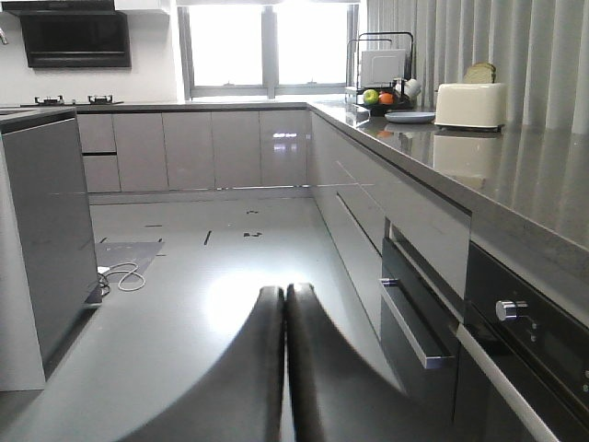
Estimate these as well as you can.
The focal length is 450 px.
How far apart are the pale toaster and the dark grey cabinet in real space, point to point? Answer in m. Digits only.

1.53

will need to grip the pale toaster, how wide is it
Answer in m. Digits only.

0.14

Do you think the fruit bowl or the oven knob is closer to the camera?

oven knob

